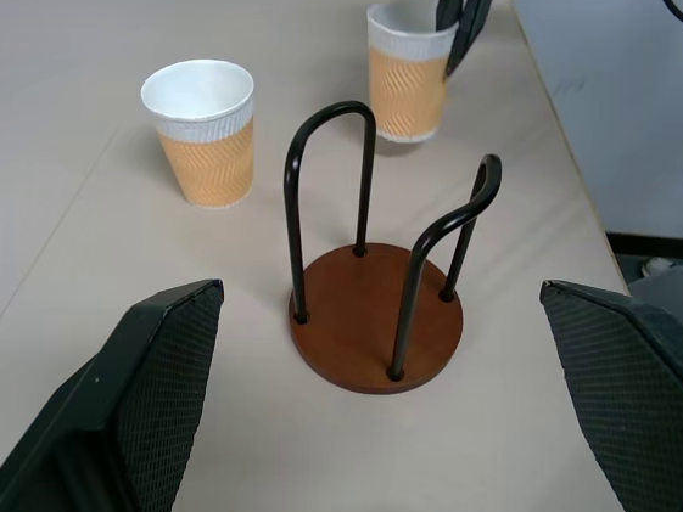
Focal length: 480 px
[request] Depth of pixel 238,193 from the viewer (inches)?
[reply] 13.9
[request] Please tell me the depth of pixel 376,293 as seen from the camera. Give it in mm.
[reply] 300
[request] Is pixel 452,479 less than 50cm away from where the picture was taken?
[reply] yep
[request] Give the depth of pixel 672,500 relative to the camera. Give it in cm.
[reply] 6.6
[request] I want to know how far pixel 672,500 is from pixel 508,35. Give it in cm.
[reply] 55.0
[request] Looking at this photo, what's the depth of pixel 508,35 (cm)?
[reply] 52.3
